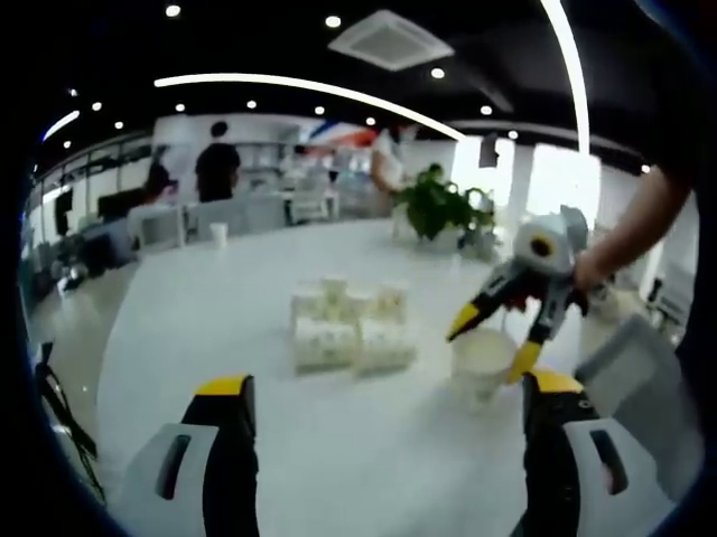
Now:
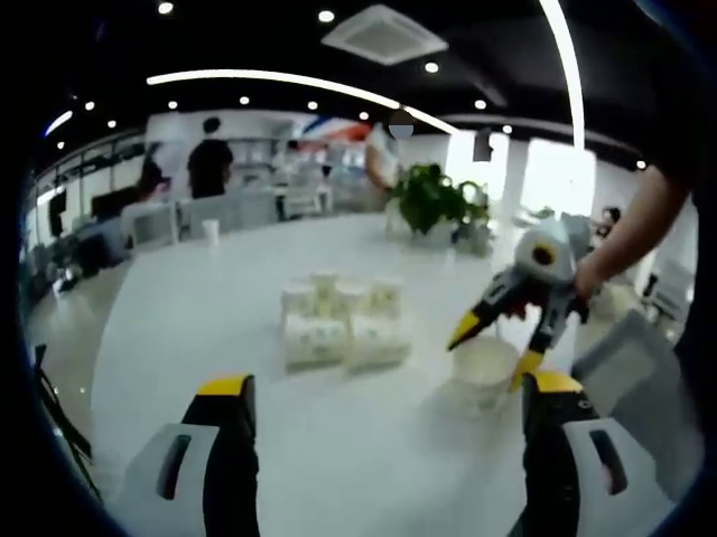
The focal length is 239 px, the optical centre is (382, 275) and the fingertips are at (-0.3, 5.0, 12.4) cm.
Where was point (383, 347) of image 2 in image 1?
[390, 351]
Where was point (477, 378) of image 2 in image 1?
[477, 369]
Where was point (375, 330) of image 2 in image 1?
[383, 334]
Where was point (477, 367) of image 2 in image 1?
[477, 359]
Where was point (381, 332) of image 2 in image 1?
[389, 337]
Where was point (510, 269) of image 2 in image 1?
[509, 261]
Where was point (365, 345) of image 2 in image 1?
[374, 349]
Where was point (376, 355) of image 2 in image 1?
[384, 358]
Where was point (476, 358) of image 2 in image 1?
[476, 350]
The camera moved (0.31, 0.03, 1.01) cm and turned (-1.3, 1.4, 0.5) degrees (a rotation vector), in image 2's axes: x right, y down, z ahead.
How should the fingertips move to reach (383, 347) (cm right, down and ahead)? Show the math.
Same point in image 1: (390, 351)
Lens distortion: small
Without the rotation = (390, 351) rotated by (1.3, -1.4, -0.5) degrees = (385, 345)
Shift in x = 385 - 383 = 2 px, too small to triangulate
Depth by eye ≈ 29.7 cm
Right of the camera ≈ 0.1 cm
Down from the camera ≈ 9.3 cm
Offset = (right, down, depth) - fingertips = (0.1, 9.3, 29.7) - (-0.3, 5.0, 12.4) = (0.4, 4.3, 17.3) cm
Between the fingers? no
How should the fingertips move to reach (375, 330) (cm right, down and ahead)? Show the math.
Same point in image 1: (383, 334)
Lens distortion: small
Without the rotation = (383, 334) rotated by (1.3, -1.4, -0.5) degrees = (378, 328)
Shift in x = 378 - 375 = 3 px, too small to triangulate
Depth by eye ≈ 30.0 cm
Right of the camera ≈ -0.9 cm
Down from the camera ≈ 7.1 cm
Offset = (right, down, depth) - fingertips = (-0.9, 7.1, 30.0) - (-0.3, 5.0, 12.4) = (-0.6, 2.1, 17.6) cm
Between the fingers? no
